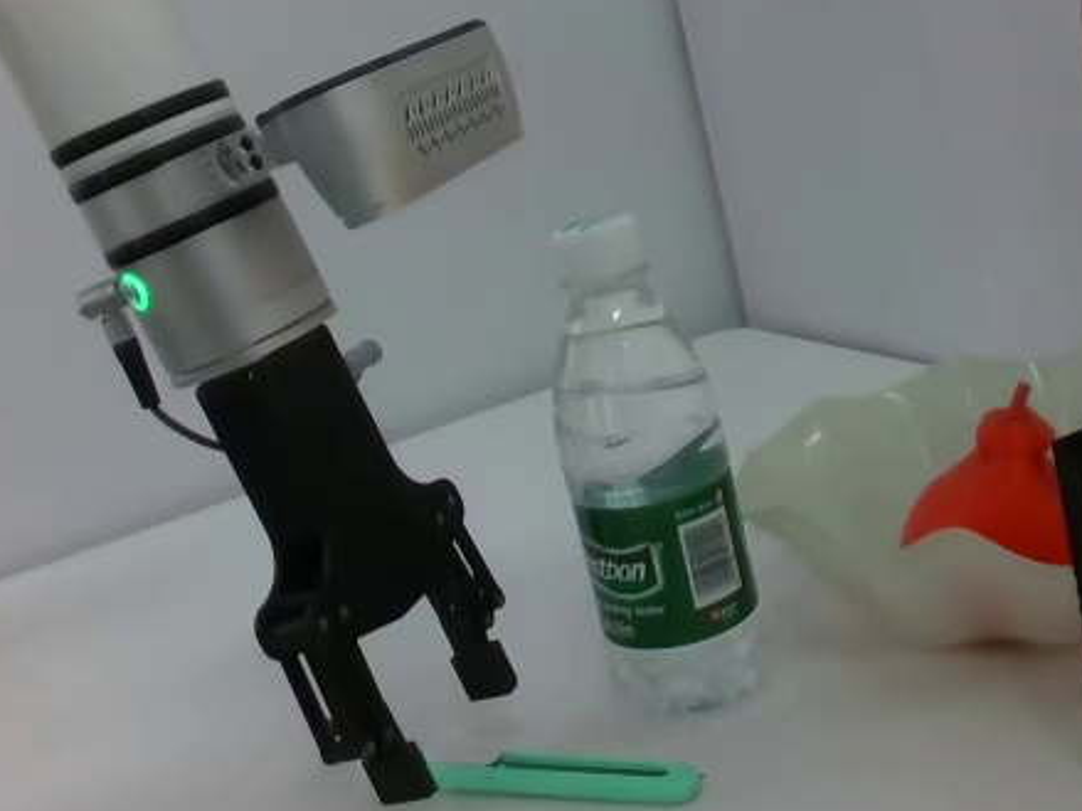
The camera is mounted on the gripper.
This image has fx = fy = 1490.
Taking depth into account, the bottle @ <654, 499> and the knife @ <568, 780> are 9.6 centimetres apart.
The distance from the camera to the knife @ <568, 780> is 49.8 centimetres.
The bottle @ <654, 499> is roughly 5.9 centimetres across.
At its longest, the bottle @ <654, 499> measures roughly 17.7 centimetres.
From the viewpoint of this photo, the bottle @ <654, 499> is 51.5 centimetres away.
